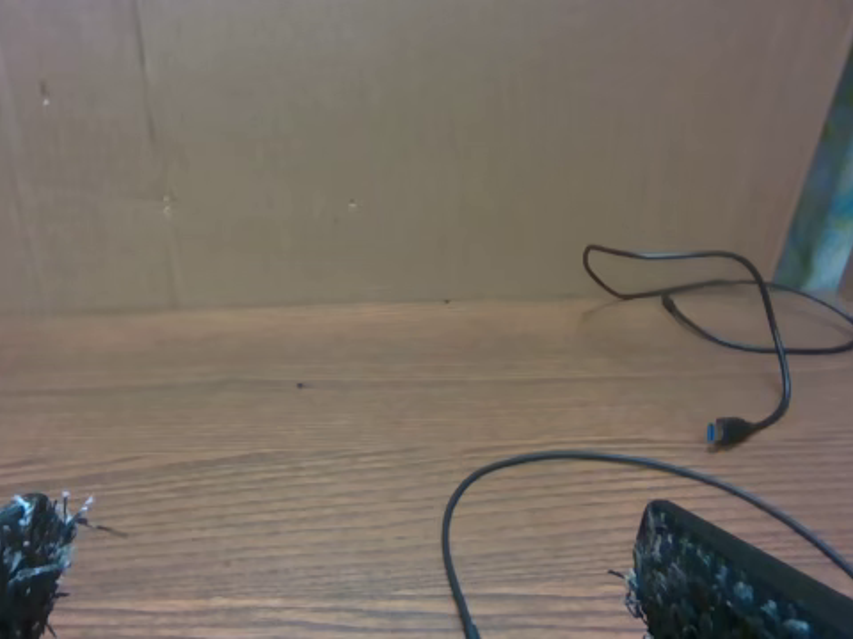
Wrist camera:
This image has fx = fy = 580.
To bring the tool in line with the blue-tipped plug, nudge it right.
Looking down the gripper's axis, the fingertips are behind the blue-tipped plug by 0.26 meters.
